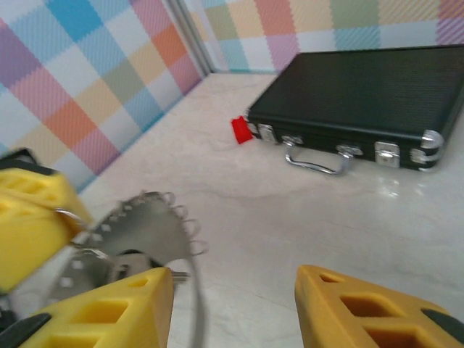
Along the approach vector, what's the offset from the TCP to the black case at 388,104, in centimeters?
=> 31.3
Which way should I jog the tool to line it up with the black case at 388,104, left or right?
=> right
